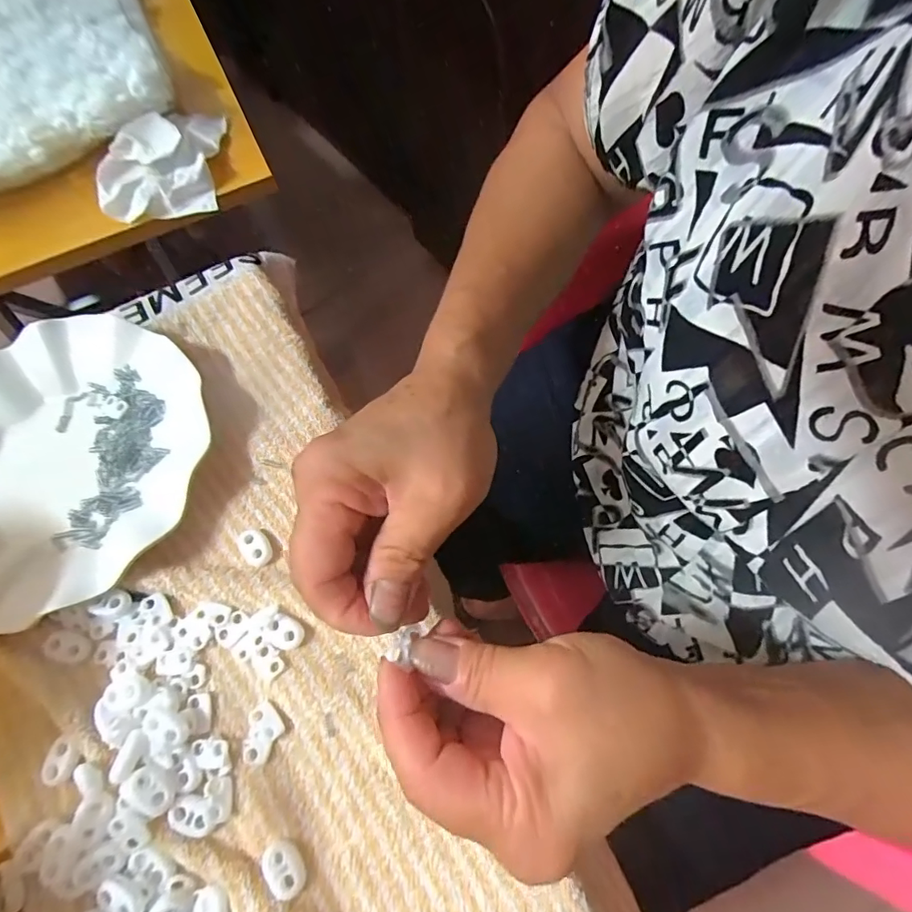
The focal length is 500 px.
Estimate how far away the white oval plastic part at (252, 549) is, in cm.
28.0
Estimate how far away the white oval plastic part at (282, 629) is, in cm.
26.1
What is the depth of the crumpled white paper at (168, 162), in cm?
40.1
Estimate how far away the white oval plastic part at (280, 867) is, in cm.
22.4
